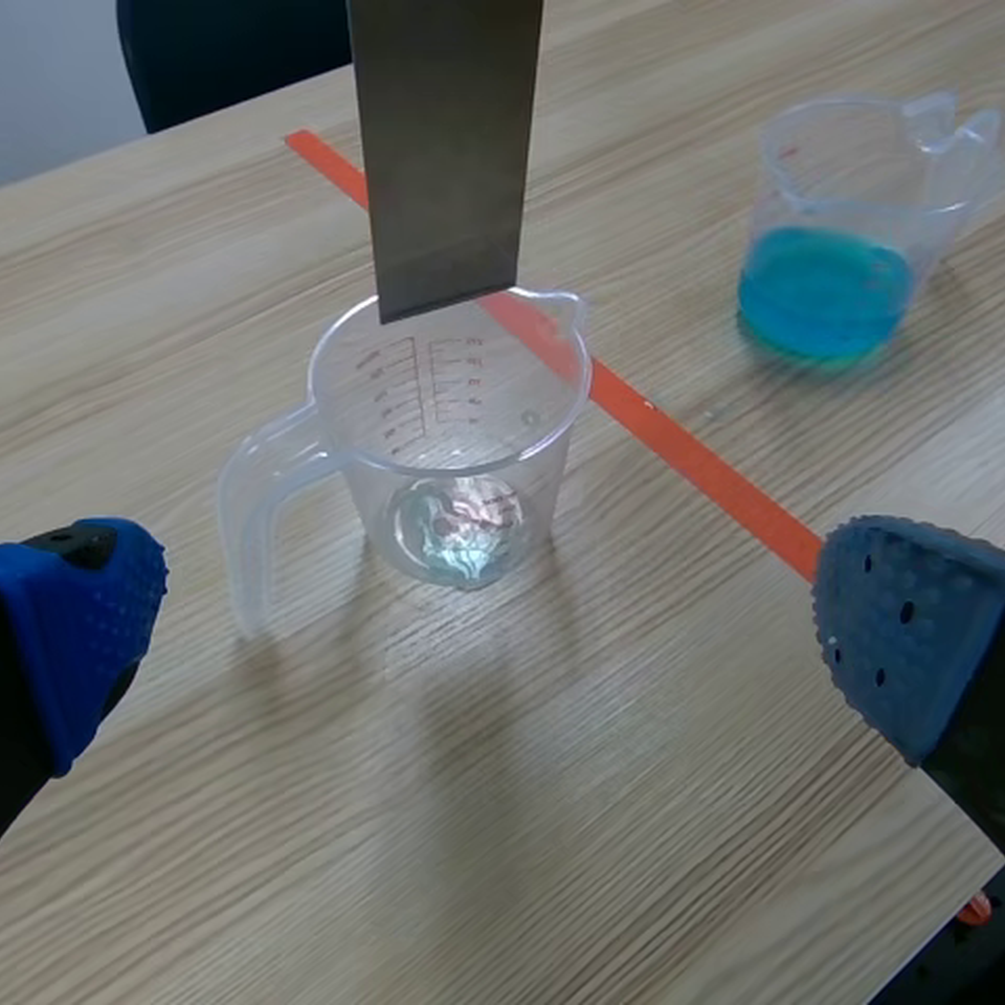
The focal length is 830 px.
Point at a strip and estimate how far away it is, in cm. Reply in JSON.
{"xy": [746, 503], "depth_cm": 34.2}
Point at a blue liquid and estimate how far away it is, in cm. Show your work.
Position in the image: (825, 294)
Edges: (744, 267), (900, 320)
Apparent span = sqrt((900 - 744)**2 + (320 - 267)**2) = 165 px
Physical span ~ 7.3 cm
Distance = focal length * physical span / apparent span = 830 * 7.3 / 165 = 36.7 cm
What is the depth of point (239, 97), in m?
0.621
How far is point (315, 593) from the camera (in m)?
0.327
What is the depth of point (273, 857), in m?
0.267
